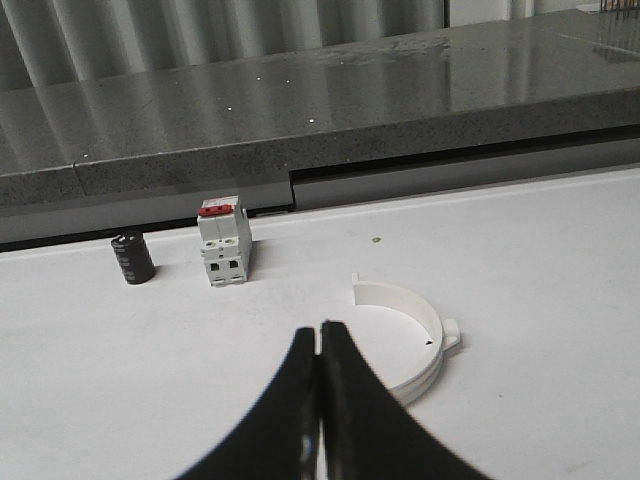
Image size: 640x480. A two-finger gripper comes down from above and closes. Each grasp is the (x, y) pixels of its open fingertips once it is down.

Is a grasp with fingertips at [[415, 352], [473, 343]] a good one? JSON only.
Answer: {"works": true}

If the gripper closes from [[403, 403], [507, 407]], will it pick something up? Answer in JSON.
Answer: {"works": false, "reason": "finger_hits_object"}

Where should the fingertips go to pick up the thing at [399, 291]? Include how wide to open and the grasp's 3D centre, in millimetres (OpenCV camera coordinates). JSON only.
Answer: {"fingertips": [[415, 332], [464, 321]], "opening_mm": 40, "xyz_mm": [94, 76, 378]}

